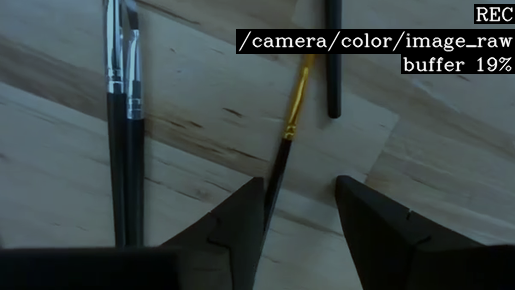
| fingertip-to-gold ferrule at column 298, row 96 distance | 37 millimeters |
